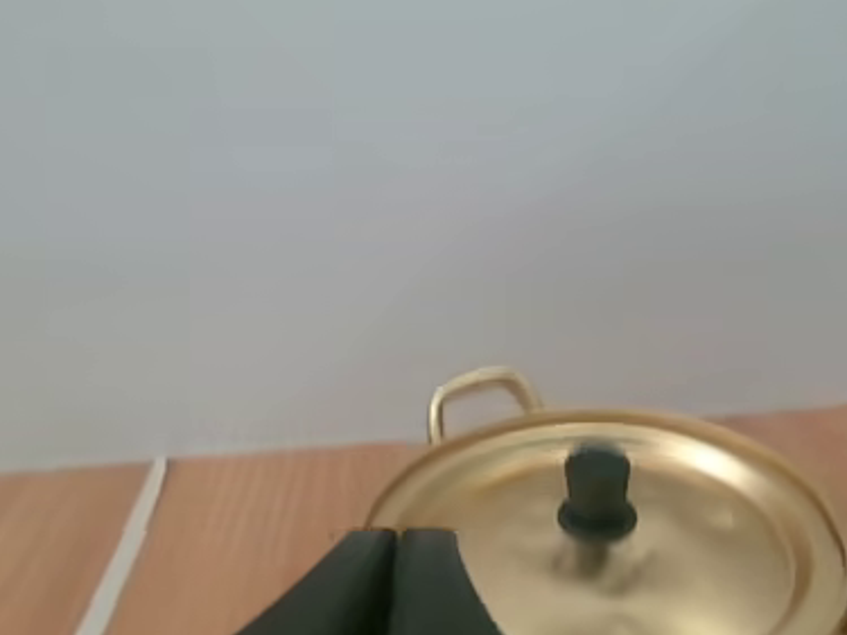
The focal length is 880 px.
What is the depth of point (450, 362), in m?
0.50
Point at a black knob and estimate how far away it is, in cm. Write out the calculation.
Location: (597, 514)
Edge pixels: (597, 444), (597, 543)
Size in the image = 543 - 444 = 99 px
True size: about 3.4 cm
Depth = focal length * true size / size in the image = 880 * 3.4 / 99 = 30.2 cm
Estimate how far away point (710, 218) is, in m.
0.47
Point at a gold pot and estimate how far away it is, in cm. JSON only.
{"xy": [656, 563], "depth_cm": 29.1}
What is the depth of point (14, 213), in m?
0.44
